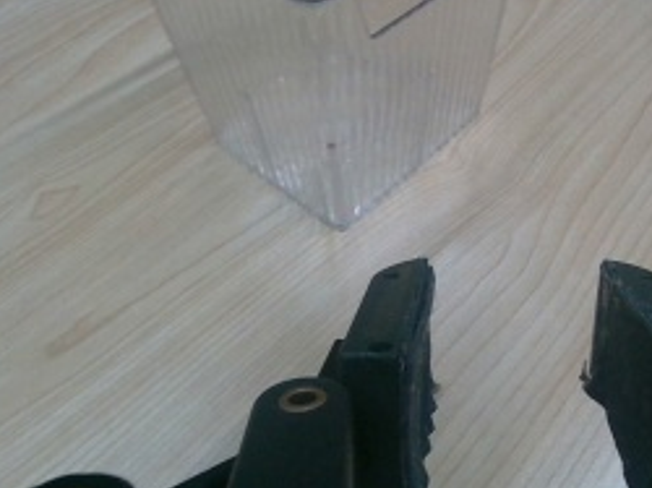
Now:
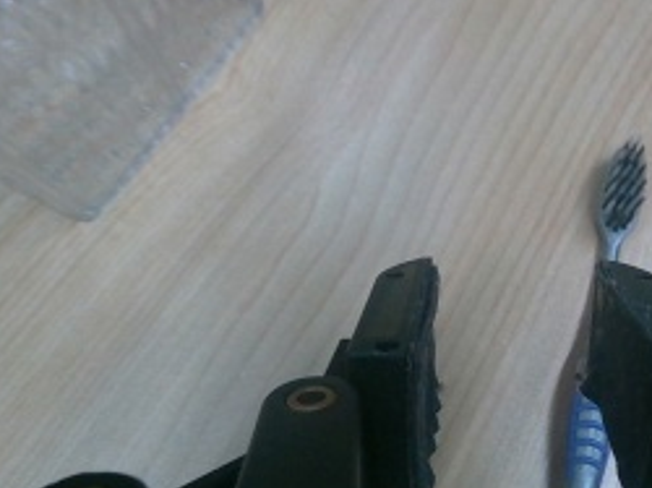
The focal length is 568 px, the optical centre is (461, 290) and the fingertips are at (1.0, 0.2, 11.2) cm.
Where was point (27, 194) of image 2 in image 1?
[301, 205]
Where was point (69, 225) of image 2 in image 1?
[327, 231]
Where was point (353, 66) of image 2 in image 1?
[541, 161]
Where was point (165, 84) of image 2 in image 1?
[404, 149]
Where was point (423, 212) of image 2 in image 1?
[587, 270]
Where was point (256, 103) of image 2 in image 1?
[469, 173]
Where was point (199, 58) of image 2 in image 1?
[431, 138]
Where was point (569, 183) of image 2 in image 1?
out of view
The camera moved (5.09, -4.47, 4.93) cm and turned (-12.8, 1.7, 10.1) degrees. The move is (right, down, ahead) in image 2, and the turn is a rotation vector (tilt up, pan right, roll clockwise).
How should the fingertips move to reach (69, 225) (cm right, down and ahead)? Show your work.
Match in image 1: (327, 231)
Lens distortion: small
Corrected for the turn = (327, 231) rotated by (12.8, -1.7, -10.1) degrees = (282, 125)
Disparity in x = 282 - 69 = 213 px
Pixels from centre = 282 - 461 = -179 px
Depth = (focal length · move right - pixels from centre · move ahead) / disparity = (568 · 5.09 - (-179) · 4.93) / 213 = (2891.12 - (-882.47)) / 213 = 3773.59 / 213 = 17.7 cm
Right of the camera ≈ -12.4 cm
Down from the camera ≈ -2.0 cm
Offset = (right, down, depth) - fingertips = (-12.4, -2.0, 17.7) - (1.0, 0.2, 11.2) = (-13.4, -2.2, 6.5) cm
Between the fingers? no
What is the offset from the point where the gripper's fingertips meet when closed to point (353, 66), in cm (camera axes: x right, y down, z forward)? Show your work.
Match in image 1: (541, 161)
Lens distortion: small
Corrected for the turn = (541, 161) rotated by (12.8, -1.7, -10.1) degrees = (492, 7)
Disparity in x = 492 - 353 = 139 px
Pixels from centre = 492 - 461 = 31 px
Depth = (focal length · move right - pixels from centre · move ahead) / disparity = (568 · 5.09 - 31 · 4.93) / 139 = (2891.12 - 152.83) / 139 = 2738.29 / 139 = 19.7 cm
Right of the camera = (x - centre x) · depth / focal length = (353 - 461) · 19.7 / 568 = -3.7 cm
Down from the camera = (y - centre y) · depth / focal length = (66 - 290) · 19.7 / 568 = -7.8 cm
Offset = (right, down, depth) - fingertips = (-3.7, -7.8, 19.7) - (1.0, 0.2, 11.2) = (-4.7, -8.0, 8.5) cm
Between the fingers? no
